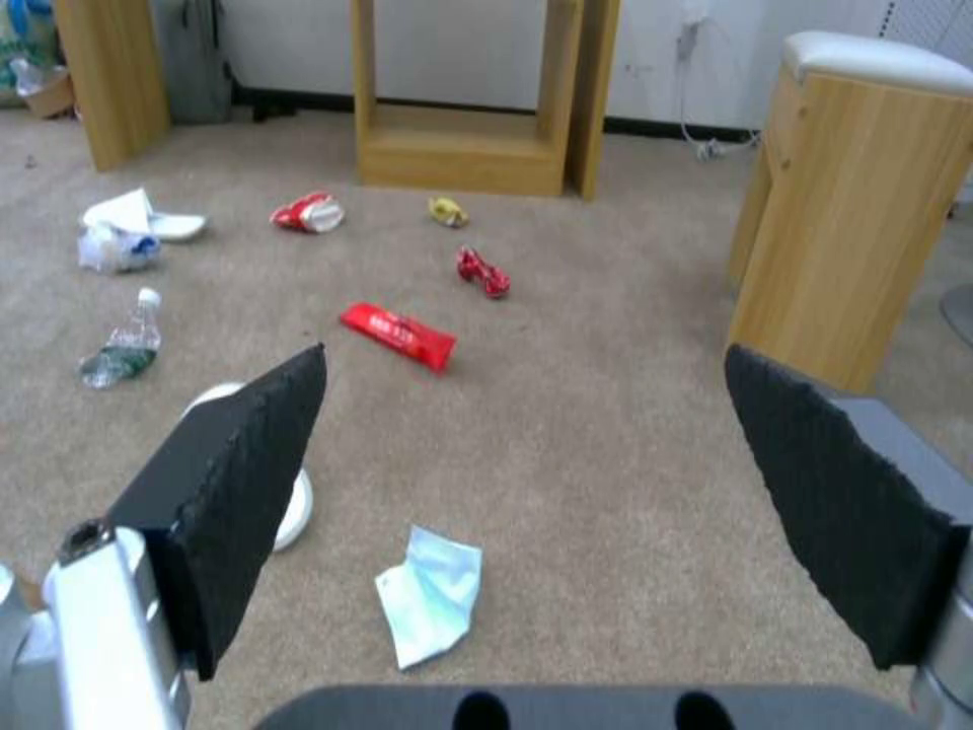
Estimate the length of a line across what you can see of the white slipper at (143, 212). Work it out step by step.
True size ≈ 24.8 cm
Opposite edges: (95, 204), (205, 224)
Size in pixels = √((205 - 95)² + (224 - 204)²) = 112 px
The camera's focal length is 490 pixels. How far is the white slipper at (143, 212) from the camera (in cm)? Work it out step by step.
Depth = focal length · true size / size in pixels = 490 · 24.8 / 112 = 108.5 cm
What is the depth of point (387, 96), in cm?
187.2
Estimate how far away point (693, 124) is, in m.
2.007
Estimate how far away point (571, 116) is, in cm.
145.6
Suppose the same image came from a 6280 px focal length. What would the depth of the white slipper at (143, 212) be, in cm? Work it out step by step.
Depth = focal length · true size / size in pixels = 6280 · 24.8 / 112 = 1390.6 cm
